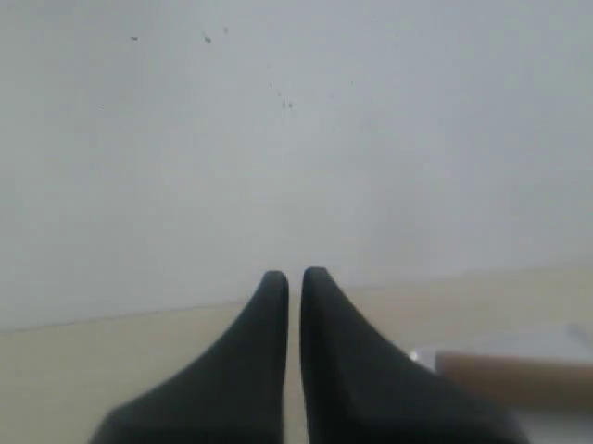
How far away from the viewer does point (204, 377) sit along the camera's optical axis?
0.216ft

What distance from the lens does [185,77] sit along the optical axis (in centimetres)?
62.2

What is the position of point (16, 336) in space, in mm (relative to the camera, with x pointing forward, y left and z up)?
(691, 418, -202)

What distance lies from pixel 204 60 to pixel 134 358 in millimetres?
410

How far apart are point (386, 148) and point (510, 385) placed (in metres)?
0.358

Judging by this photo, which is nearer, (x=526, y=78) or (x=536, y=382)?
(x=536, y=382)

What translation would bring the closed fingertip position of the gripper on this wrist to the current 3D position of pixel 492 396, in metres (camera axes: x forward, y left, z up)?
(0.341, -0.196, -0.163)

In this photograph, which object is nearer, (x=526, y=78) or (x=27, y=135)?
(x=27, y=135)

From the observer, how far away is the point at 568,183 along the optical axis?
741mm

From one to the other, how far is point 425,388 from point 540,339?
600 millimetres

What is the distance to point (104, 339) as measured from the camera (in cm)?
66.2

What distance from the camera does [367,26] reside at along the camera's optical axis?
2.074ft

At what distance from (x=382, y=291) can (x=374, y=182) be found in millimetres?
176

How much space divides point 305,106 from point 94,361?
1.482 feet

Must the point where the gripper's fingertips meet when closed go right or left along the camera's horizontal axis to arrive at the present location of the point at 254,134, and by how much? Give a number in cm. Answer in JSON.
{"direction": "left", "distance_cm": 6.0}

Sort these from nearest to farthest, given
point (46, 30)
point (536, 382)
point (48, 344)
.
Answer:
point (536, 382) → point (46, 30) → point (48, 344)

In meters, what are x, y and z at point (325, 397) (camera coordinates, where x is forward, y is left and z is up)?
(0.077, -0.005, -0.033)

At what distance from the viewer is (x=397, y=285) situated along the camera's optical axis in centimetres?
74.4

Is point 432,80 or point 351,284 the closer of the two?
point 432,80

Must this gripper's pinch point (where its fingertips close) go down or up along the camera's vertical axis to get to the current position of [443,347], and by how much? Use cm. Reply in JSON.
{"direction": "down", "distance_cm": 14.9}

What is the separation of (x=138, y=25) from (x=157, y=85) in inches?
3.03

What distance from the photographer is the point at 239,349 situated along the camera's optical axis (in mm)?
76

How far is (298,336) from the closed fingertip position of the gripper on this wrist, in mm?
531

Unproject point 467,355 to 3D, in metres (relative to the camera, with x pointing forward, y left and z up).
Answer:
(0.481, -0.180, -0.161)

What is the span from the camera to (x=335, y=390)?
2.62 inches

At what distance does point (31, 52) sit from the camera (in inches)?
23.31

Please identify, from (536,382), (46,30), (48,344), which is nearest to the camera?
(536,382)
